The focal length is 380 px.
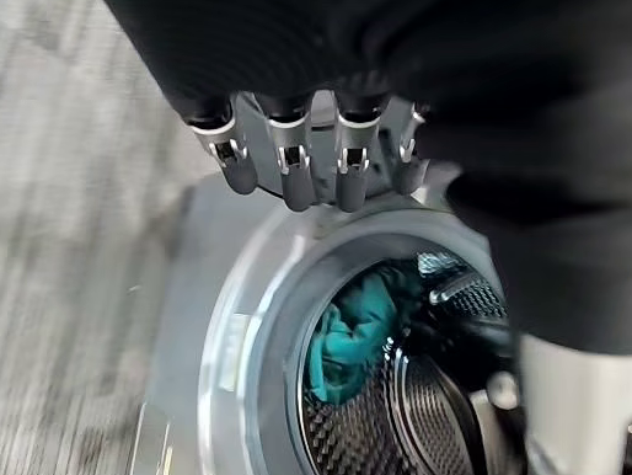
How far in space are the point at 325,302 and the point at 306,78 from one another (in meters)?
0.409

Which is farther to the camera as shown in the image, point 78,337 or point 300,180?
point 78,337

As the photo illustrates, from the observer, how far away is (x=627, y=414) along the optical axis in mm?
65

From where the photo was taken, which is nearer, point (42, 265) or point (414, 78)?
point (414, 78)

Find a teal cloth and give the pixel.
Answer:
[341, 337]

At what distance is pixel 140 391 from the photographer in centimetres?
60.0

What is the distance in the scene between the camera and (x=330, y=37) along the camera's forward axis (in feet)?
0.229

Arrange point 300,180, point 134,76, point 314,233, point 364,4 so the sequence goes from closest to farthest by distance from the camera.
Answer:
1. point 364,4
2. point 300,180
3. point 314,233
4. point 134,76

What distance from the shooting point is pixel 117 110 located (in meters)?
0.587

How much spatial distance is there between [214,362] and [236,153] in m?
0.394

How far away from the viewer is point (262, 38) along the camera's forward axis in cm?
7.4

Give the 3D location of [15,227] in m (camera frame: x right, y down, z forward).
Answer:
(-0.384, -0.012, 0.510)

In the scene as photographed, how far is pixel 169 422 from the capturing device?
520 millimetres

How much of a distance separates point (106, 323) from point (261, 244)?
0.279m

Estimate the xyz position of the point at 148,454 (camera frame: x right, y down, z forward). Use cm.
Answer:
(-23.7, 30.8, 53.7)

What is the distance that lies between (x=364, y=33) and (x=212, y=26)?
2.9 cm

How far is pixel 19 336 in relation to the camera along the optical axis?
509 millimetres

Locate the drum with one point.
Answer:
(421, 433)

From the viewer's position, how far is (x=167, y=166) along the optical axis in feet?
2.081
